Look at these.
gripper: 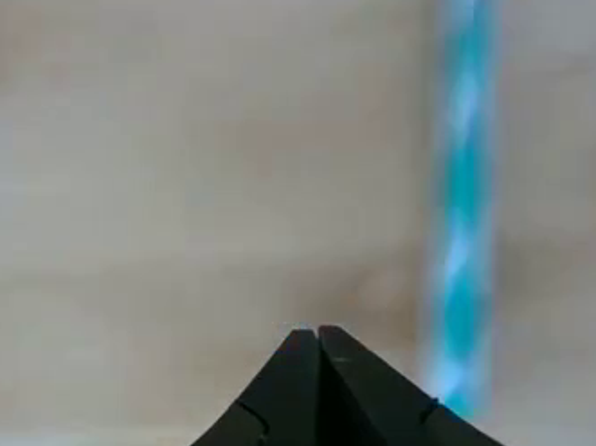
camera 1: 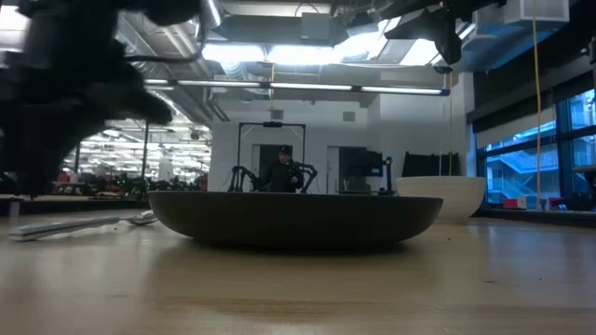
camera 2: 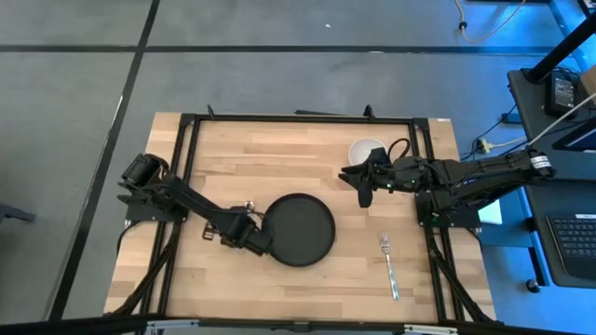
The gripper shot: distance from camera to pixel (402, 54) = 12.4 cm
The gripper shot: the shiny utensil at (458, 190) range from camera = 13.1 cm
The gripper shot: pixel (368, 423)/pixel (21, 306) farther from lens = Pixel (21, 306)
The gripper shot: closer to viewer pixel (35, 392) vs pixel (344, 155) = Pixel (344, 155)
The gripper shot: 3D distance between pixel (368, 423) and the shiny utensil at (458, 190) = 7.5 cm
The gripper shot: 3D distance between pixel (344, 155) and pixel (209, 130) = 3.1 cm
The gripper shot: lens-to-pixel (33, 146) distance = 13.9 cm
